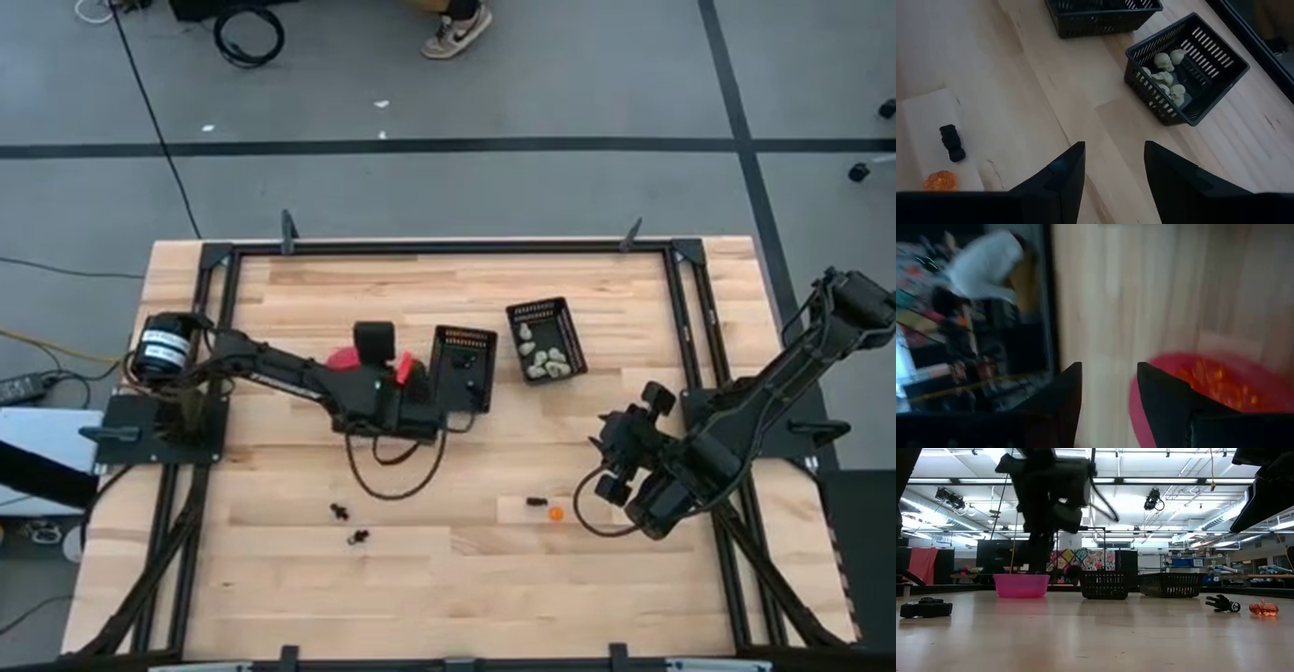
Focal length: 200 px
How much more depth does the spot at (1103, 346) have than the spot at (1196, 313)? 0.109 m.
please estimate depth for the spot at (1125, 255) 0.208 m.
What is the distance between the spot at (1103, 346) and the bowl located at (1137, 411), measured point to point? 0.110 m.
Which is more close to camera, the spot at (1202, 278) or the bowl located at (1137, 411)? The spot at (1202, 278).
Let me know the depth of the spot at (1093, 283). 0.261 m.
